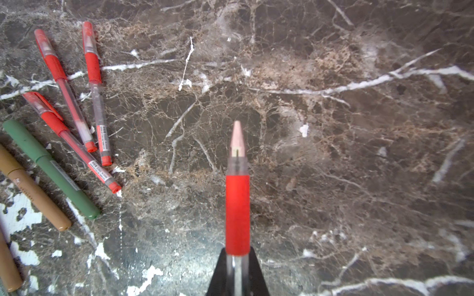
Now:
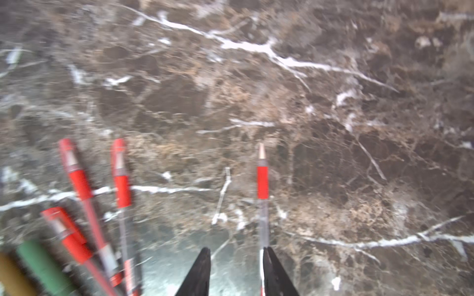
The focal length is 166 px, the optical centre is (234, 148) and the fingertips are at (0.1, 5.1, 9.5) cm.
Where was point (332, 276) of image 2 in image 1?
[299, 124]
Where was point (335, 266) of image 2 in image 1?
[302, 114]
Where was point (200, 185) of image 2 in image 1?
[165, 57]
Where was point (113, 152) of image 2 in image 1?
[83, 35]
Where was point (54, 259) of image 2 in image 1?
[37, 139]
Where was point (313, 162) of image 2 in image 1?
[275, 19]
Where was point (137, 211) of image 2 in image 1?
[109, 88]
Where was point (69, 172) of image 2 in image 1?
[45, 58]
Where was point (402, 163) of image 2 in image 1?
[370, 6]
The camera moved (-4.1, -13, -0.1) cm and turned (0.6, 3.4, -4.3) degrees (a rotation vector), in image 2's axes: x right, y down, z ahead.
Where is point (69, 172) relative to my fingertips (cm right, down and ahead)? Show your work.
Match in image 1: (45, 58)
Lens distortion: small
Corrected for the turn = (45, 58) rotated by (-0.6, -3.4, 4.3) degrees = (30, 39)
Shift in y = 39 - 172 = -133 px
Pixels from centre = 39 - 148 = -109 px
Depth = (focal length · move down - pixels from centre · move ahead) / shift = (166 · (-13) - (-109) · (-0.1)) / (-133) = (-2158 - 10.9) / (-133) = -2168.9 / (-133) = 16.3 cm
Right of the camera ≈ -16.2 cm
Down from the camera ≈ 2.2 cm
From the fingertips = (right, down, depth) - fingertips = (-16.2, 2.2, 16.3) - (0.1, 5.1, 9.5) = (-16.3, -2.9, 6.8) cm
Between the fingers? no
